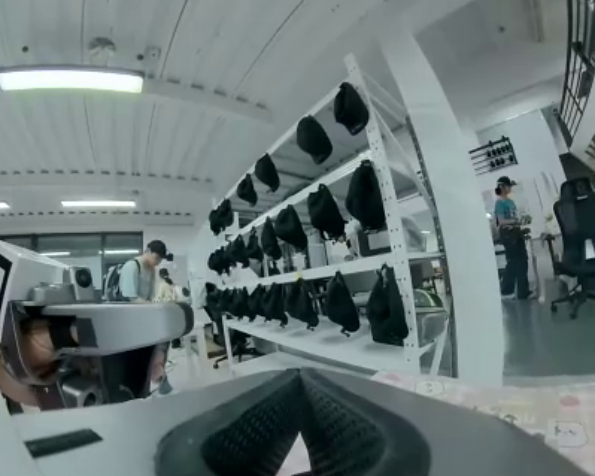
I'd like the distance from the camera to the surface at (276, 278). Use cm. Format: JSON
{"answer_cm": 140.8}
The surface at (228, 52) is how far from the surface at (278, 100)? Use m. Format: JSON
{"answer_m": 0.795}
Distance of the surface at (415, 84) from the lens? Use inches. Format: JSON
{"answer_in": 45.8}
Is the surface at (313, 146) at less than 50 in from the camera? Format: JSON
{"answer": true}
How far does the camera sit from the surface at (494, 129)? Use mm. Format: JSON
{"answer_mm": 4947}
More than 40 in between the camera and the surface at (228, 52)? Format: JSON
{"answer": true}
